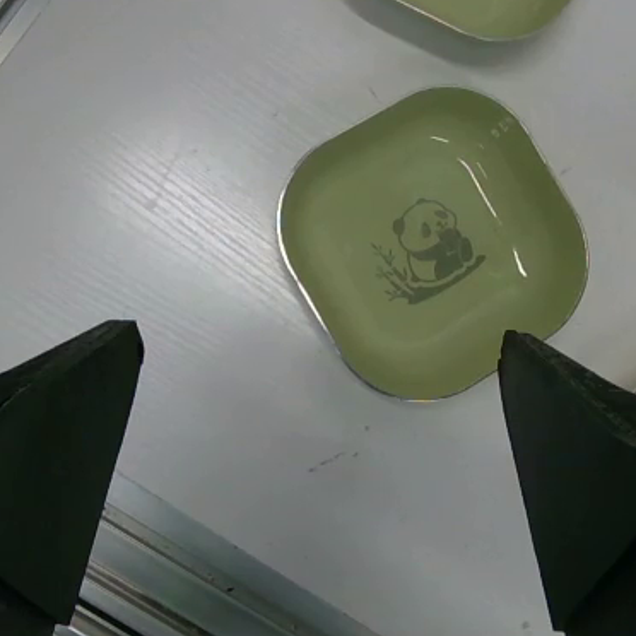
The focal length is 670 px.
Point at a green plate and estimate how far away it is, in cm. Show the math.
Pixel: (431, 236)
Opposite edges: (316, 313), (549, 172)
Apparent size = sqrt((549 - 316)^2 + (313 - 172)^2) = 272 px
Physical size ≈ 14.2 cm
Depth = focal length * physical size / apparent size = 670 * 14.2 / 272 = 35.0 cm
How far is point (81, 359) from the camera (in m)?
0.120
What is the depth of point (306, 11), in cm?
37.2
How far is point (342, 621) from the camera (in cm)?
35.2
